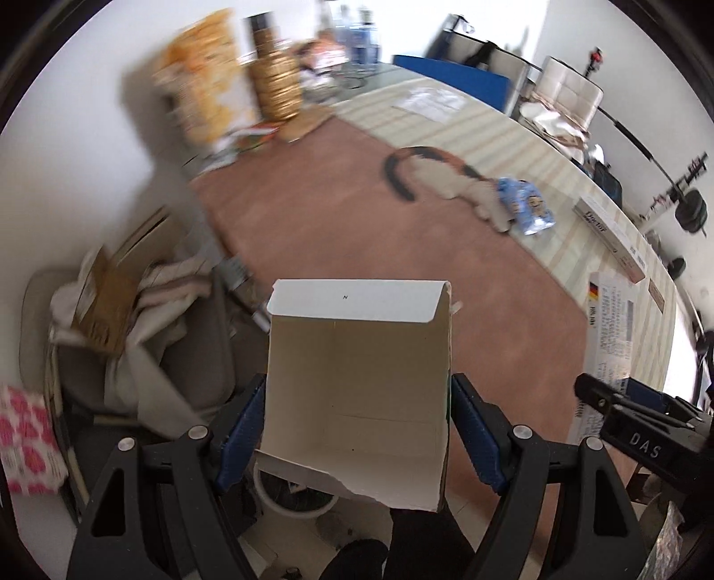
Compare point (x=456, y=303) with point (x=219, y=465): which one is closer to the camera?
Point (x=219, y=465).
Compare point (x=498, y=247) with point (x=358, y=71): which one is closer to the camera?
Point (x=498, y=247).
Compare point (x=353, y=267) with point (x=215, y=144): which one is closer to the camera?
Point (x=353, y=267).
